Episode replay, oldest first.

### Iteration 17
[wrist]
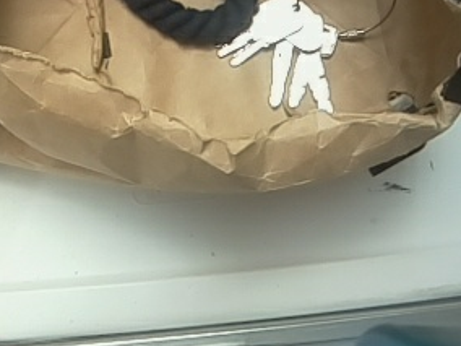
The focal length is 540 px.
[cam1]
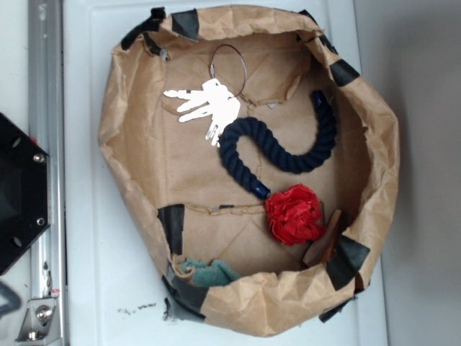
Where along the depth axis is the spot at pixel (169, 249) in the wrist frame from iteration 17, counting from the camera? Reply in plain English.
The camera is 28.5 centimetres from the spot at pixel (169, 249) in the wrist frame from iteration 17.

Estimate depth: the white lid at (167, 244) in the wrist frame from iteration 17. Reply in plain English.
It's roughly 28.5 centimetres from the lens.


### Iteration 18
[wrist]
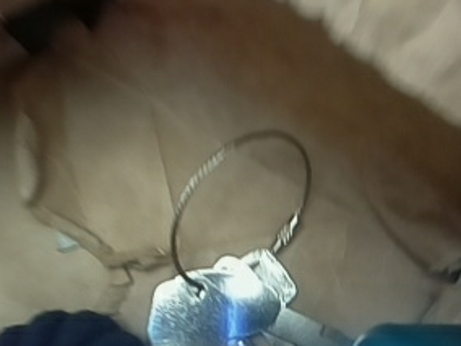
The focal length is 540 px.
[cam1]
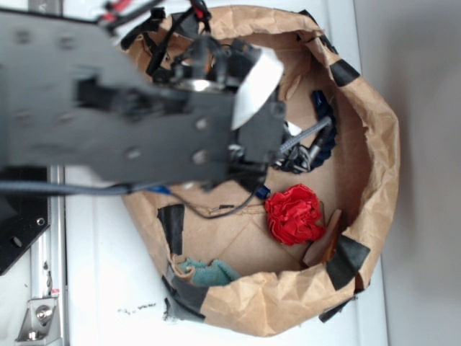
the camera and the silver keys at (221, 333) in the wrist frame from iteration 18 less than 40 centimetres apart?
yes

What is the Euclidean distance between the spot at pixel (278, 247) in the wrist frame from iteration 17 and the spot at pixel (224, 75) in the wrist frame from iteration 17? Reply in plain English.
I'd say 9.8 centimetres.

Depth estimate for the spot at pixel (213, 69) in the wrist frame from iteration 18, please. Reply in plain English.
Looks like 17.7 centimetres.

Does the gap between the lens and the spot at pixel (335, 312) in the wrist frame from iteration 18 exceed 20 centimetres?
no

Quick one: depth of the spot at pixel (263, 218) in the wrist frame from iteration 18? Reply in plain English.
It's about 17.6 centimetres away.

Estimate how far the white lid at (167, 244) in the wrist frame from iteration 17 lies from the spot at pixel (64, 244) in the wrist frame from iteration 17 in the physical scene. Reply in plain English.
My estimate is 5.6 centimetres.

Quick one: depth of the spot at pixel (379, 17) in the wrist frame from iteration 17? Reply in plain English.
Depth: 31.8 centimetres.

